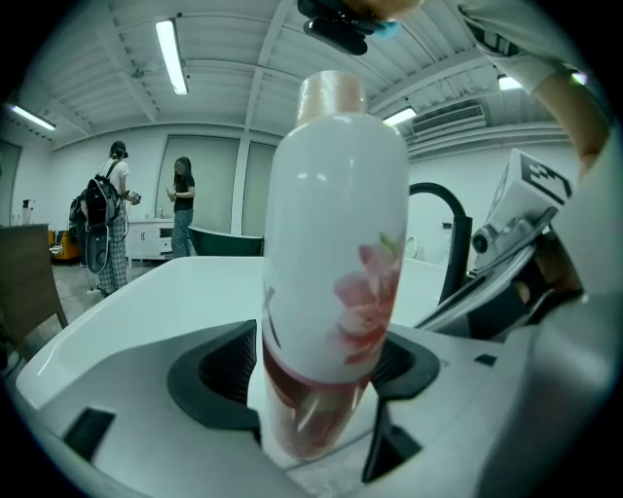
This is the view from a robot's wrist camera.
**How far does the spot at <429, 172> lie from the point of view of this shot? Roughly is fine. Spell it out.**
two hundred forty-nine centimetres

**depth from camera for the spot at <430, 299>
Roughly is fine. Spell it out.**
fifty-one centimetres

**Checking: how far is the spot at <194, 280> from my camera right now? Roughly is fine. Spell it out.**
fifty-one centimetres

